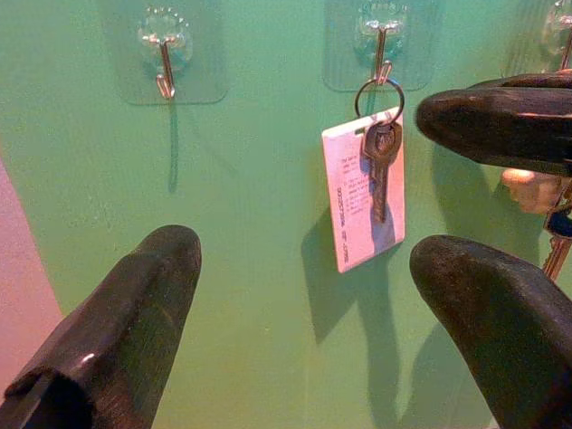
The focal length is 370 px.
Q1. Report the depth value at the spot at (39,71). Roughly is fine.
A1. 17 centimeters

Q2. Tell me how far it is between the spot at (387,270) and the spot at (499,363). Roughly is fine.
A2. 17 centimeters

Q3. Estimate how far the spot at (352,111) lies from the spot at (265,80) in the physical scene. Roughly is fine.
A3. 5 centimeters

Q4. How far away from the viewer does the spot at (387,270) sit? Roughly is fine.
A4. 24 centimeters

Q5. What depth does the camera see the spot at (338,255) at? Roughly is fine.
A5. 21 centimeters

